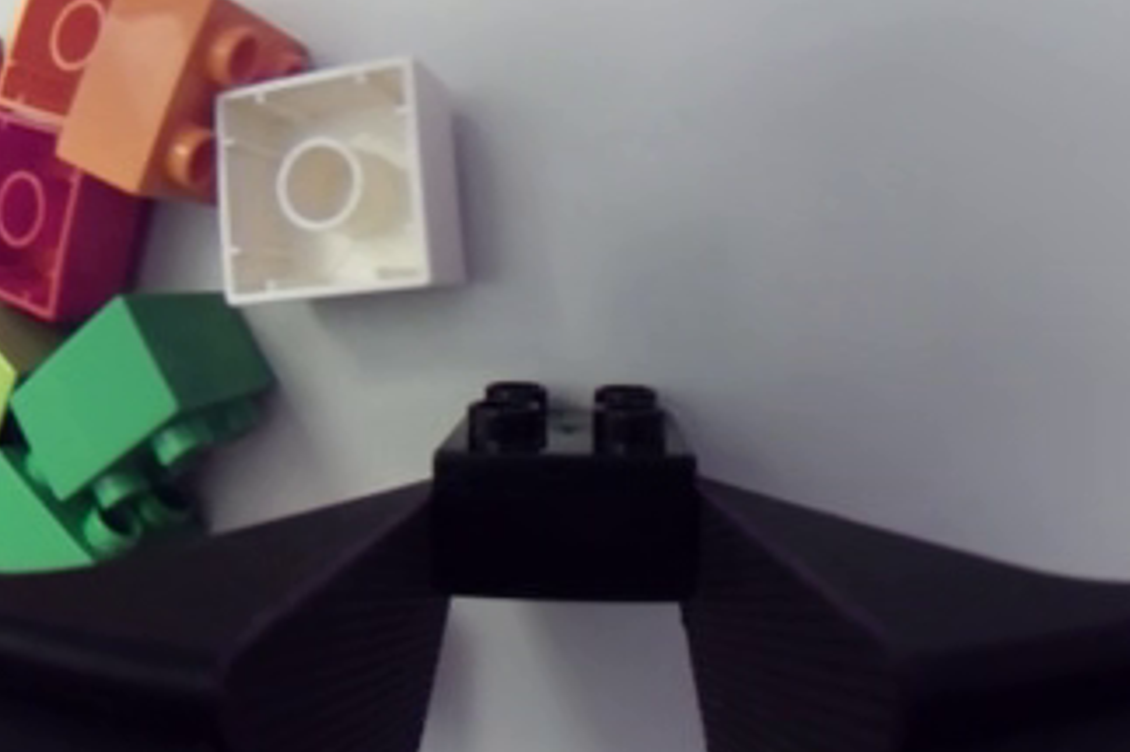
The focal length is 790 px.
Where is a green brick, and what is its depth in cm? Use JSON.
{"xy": [141, 396], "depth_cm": 10.0}
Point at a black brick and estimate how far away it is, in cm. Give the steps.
Position in the image: (568, 491)
Endpoints: (432, 491), (697, 491)
Size in pixels = 697 - 432 = 265 px
Real size ~ 3.3 cm
Distance = focal length * real size / size in pixels = 790 * 3.3 / 265 = 9.8 cm
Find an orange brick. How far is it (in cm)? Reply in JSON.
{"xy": [141, 47], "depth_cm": 10.0}
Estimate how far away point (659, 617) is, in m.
0.12
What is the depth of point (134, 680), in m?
0.03
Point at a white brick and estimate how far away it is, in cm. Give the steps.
Position in the image: (337, 183)
Endpoints: (323, 71), (347, 294)
Size in pixels = sqrt((347 - 323)**2 + (294 - 71)**2) = 224 px
Real size ~ 3.2 cm
Distance = focal length * real size / size in pixels = 790 * 3.2 / 224 = 11.3 cm
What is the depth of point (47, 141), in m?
0.12
